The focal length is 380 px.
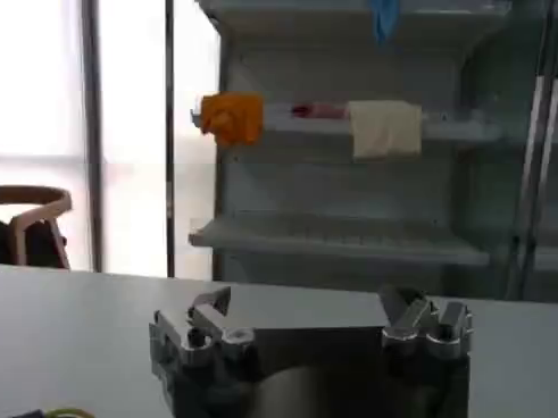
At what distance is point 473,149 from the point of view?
1295 millimetres

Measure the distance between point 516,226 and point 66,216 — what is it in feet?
6.45

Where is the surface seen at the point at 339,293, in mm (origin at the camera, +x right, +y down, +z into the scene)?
(95, 132, 583)

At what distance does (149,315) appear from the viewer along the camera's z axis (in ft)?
1.62

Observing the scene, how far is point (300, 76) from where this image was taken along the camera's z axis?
1455mm

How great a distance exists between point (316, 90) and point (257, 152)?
332mm

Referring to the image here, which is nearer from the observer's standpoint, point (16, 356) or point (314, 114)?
point (16, 356)

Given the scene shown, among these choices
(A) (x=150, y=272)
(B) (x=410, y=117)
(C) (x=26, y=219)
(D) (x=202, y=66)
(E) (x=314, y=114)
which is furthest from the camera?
(A) (x=150, y=272)

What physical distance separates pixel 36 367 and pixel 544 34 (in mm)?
1157

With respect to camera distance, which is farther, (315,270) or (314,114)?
(315,270)

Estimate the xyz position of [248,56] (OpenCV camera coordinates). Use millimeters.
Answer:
(-117, -589, 1470)

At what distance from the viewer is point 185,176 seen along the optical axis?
1.78 meters

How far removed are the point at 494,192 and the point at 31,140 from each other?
206.9cm

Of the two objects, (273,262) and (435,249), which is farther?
(273,262)

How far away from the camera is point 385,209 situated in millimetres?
1456

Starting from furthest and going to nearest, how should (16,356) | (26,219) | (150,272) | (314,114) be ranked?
(150,272) → (26,219) → (314,114) → (16,356)

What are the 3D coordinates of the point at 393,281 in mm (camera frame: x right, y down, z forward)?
(454, 285, 1458)

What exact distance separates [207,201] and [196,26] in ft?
2.51

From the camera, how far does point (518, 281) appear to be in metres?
0.97

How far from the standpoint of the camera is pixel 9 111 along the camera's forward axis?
1912mm

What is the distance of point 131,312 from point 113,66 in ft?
5.27

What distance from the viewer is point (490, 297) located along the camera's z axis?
1.08 metres

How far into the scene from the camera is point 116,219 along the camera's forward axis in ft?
6.22
